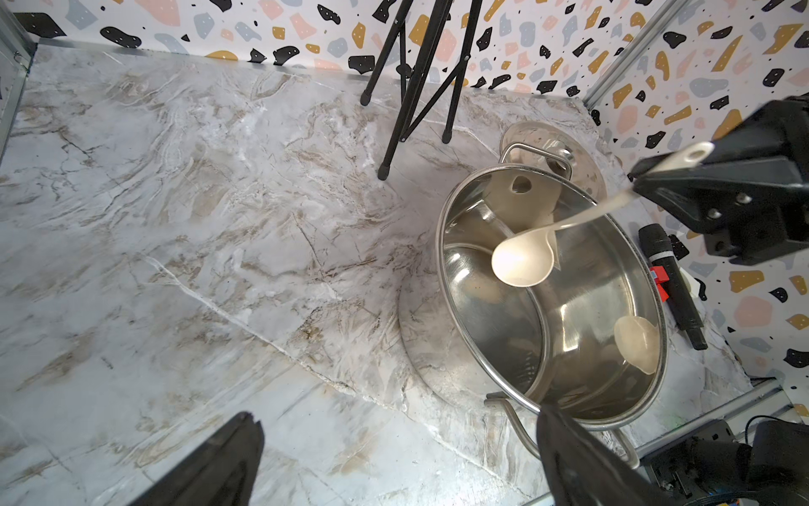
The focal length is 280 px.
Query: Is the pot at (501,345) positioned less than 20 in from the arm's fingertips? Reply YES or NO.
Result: YES
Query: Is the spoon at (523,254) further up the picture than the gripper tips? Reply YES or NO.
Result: YES
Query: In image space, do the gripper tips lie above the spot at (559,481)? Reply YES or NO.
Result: YES
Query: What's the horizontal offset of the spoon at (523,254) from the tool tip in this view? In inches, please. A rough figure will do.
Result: right 6
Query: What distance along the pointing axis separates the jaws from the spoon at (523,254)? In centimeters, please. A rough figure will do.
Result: 26
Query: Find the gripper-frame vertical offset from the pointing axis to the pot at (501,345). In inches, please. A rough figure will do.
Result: down 8
